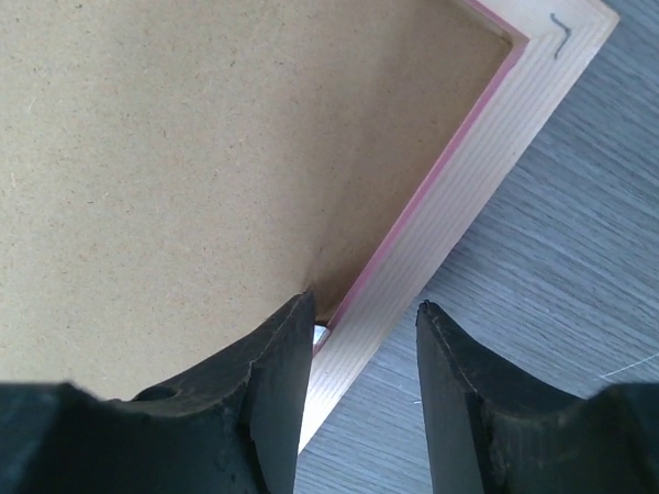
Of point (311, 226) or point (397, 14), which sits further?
point (311, 226)

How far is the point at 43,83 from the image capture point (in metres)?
0.141

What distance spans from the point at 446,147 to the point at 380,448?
0.123 meters

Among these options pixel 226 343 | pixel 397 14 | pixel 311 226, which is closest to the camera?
pixel 397 14

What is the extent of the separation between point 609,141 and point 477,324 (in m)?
0.072

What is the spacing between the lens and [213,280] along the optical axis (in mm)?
163

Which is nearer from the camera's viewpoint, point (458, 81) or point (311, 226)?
point (458, 81)

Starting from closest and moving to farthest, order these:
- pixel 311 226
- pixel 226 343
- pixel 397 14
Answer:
pixel 397 14 → pixel 311 226 → pixel 226 343

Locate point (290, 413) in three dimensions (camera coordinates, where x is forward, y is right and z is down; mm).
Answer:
(109, -9, 38)

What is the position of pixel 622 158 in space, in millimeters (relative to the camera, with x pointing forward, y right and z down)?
(134, 87, -26)

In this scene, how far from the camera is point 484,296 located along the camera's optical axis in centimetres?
15.7

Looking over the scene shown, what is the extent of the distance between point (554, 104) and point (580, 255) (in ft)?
0.173

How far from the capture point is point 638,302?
15.3 cm

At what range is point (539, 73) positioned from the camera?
0.393ft

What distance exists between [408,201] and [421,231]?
0.43 inches

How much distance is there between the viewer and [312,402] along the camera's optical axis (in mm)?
169

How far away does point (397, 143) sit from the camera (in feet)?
0.455

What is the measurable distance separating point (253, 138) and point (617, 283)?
127 mm

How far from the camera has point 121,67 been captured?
138 mm

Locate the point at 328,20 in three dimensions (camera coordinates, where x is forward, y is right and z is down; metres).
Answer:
(0.127, 0.000, -0.060)

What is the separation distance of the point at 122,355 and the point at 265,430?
0.115 metres

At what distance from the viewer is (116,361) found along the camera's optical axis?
18.1cm

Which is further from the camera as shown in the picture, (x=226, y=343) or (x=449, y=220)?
(x=226, y=343)
